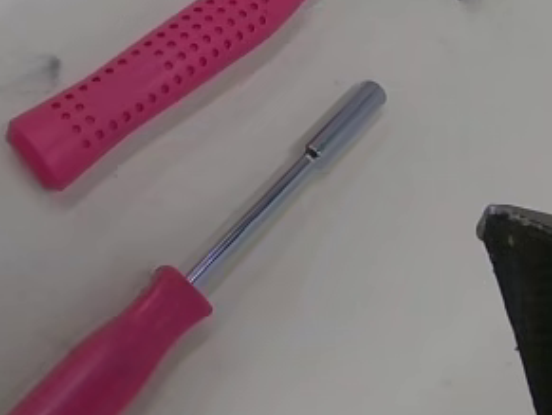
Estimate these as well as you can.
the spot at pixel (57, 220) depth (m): 0.20
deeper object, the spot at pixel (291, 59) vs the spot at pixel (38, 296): spot at pixel (291, 59)
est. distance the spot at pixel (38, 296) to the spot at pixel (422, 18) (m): 0.15
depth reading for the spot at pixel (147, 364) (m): 0.19
